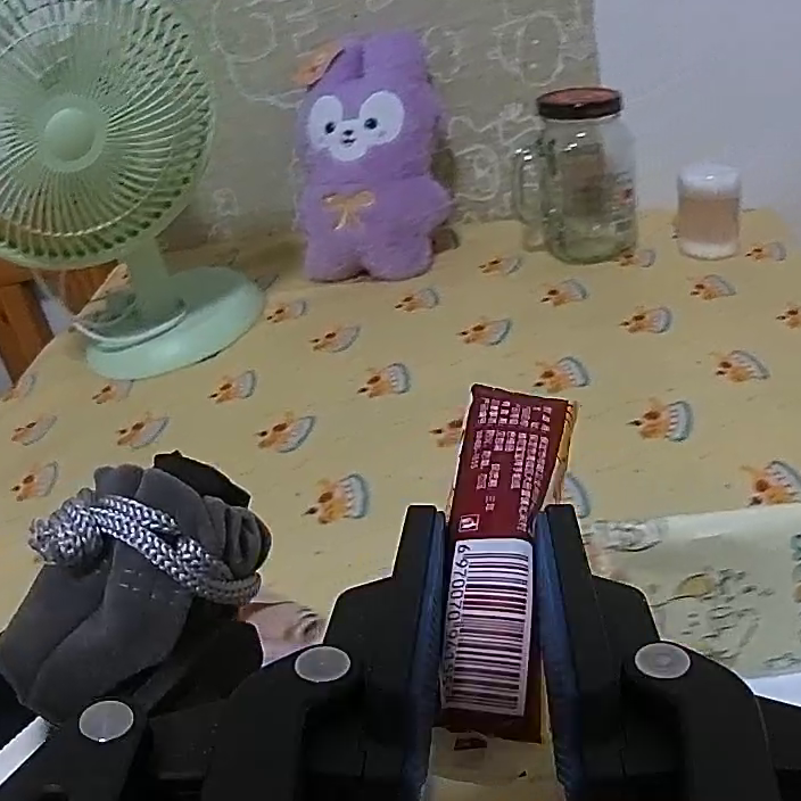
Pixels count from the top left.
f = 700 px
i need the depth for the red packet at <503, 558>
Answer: About 11 cm.
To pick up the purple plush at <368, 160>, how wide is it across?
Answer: About 12 cm.
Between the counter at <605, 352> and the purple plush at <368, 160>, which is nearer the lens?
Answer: That would be the counter.
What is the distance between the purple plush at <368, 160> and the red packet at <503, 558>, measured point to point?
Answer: About 51 cm, straight-line.
